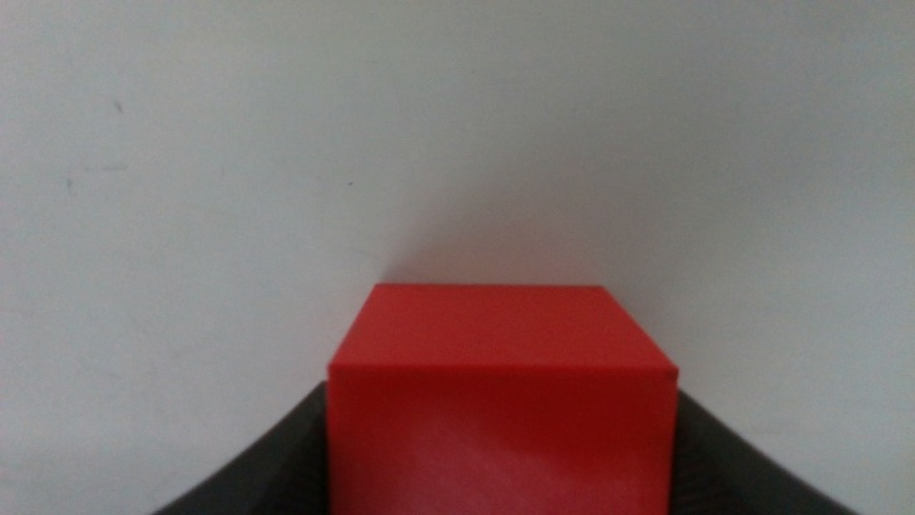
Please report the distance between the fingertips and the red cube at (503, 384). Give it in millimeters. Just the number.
29
